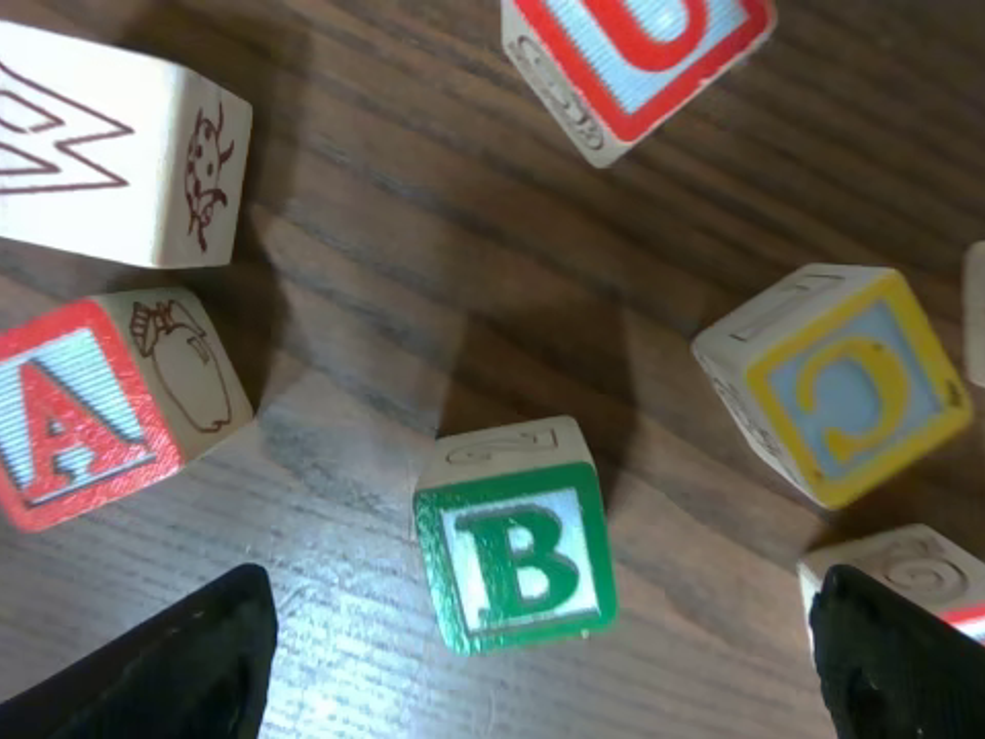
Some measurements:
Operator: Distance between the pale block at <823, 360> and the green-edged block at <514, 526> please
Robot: approx 2.2 inches
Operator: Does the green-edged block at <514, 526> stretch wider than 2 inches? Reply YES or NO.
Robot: NO.
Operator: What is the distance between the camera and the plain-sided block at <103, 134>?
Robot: Estimated at 3.7 inches.
